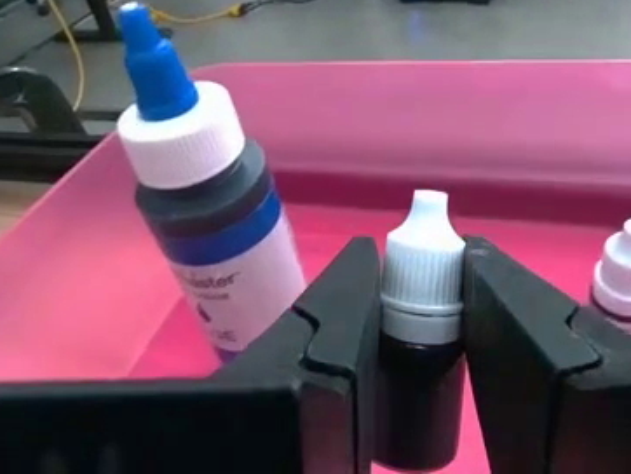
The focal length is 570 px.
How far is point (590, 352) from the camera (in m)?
0.063
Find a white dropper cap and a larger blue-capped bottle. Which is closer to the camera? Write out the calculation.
White dropper cap: pixel (420, 274), depth ≈ 9.5 cm
Larger blue-capped bottle: pixel (199, 204), depth ≈ 13.4 cm
Comparison: 9.5 < 13.4
Closer: white dropper cap
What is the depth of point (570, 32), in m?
2.113
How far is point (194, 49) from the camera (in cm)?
252.8
